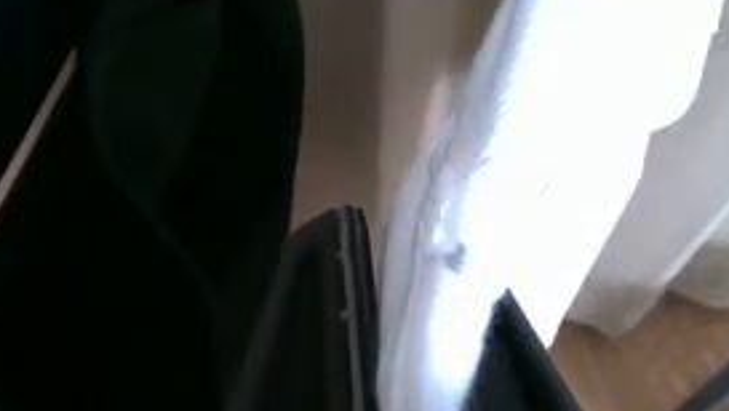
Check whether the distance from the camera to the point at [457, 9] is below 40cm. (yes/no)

No.

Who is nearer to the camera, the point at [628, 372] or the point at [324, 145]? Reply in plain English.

That's the point at [324, 145].

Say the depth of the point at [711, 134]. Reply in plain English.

About 87.9cm.

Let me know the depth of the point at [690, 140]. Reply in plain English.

Estimated at 88.5cm.

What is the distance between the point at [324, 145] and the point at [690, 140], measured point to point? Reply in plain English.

Close to 40.7cm.

